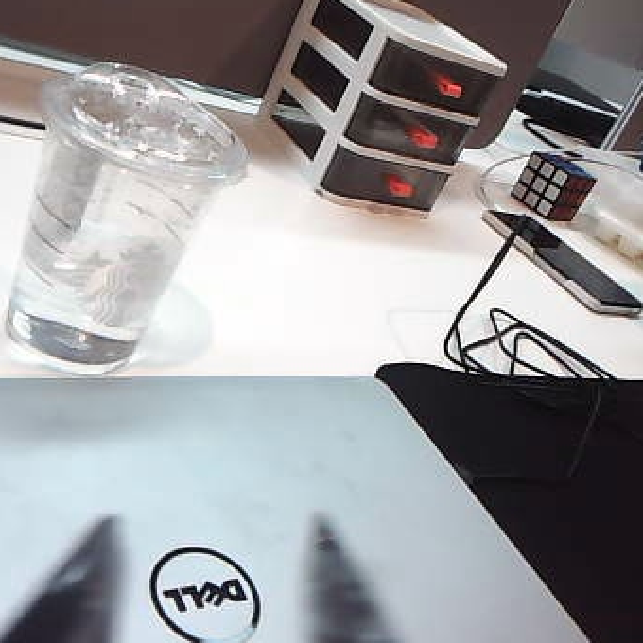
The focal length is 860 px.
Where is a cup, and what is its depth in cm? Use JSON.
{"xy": [135, 157], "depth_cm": 34.5}
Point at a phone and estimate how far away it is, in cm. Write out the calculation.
Position in the image: (592, 288)
Edges: (493, 210), (627, 315)
Apparent span = √((627 − 493)² + (315 − 210)²) = 170 px
Actual span ≈ 16.8 cm
Distance from the camera = focal length × actual span / apparent span = 860 × 16.8 / 170 = 85.0 cm
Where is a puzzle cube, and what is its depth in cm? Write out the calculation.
Position in the image: (555, 186)
Edges: (525, 169), (581, 203)
Apparent span = √((581 − 525)² + (203 − 169)²) = 66 px
Actual span ≈ 7.2 cm
Distance from the camera = focal length × actual span / apparent span = 860 × 7.2 / 66 = 93.8 cm
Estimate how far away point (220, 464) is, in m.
0.353
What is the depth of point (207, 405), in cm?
38.3
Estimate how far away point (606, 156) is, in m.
1.039
